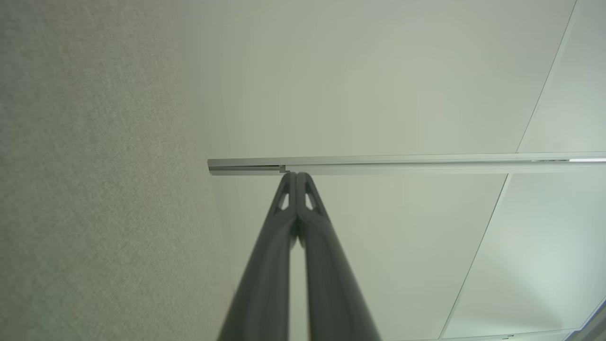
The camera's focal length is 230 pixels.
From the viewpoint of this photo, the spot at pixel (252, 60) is 0.63 m away.
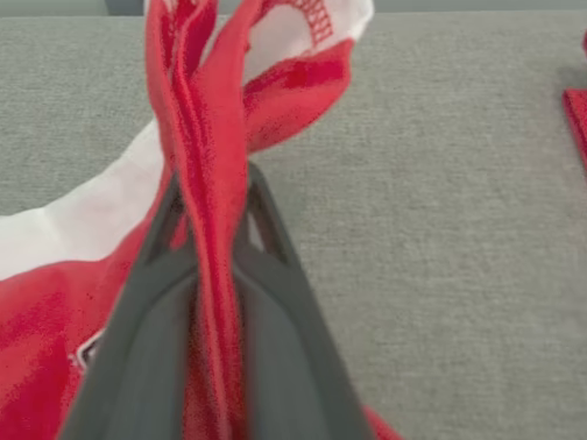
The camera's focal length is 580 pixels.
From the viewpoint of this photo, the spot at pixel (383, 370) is 0.19 m away.
